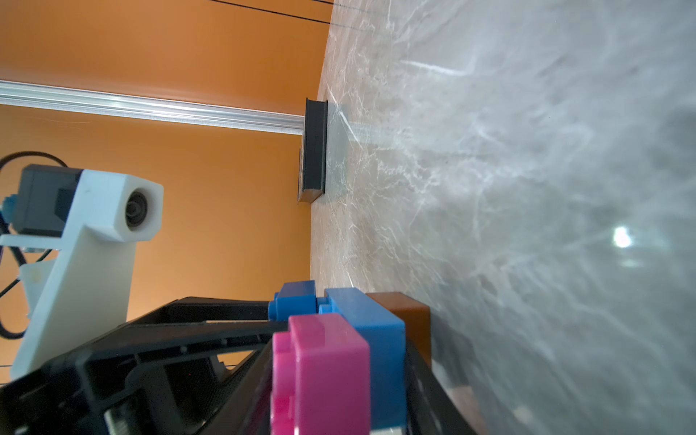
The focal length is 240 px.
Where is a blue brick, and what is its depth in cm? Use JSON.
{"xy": [293, 301], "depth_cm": 12.6}
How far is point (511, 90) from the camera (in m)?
0.069
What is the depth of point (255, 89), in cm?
65.6
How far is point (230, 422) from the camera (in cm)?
6.0
